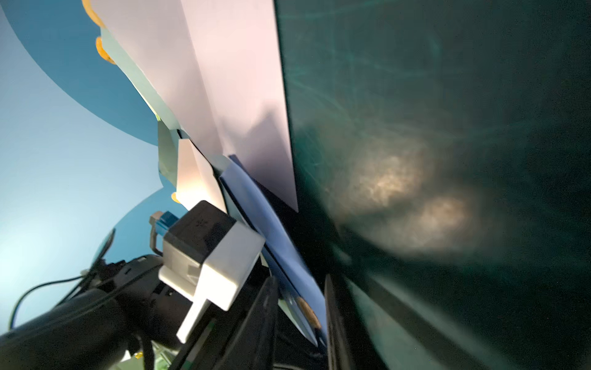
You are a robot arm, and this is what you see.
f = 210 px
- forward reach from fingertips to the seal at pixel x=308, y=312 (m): 0.02
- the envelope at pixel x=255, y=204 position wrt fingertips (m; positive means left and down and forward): (0.03, -0.01, 0.05)
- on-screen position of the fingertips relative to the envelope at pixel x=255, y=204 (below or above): below
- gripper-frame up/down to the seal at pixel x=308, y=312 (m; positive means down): 0.05
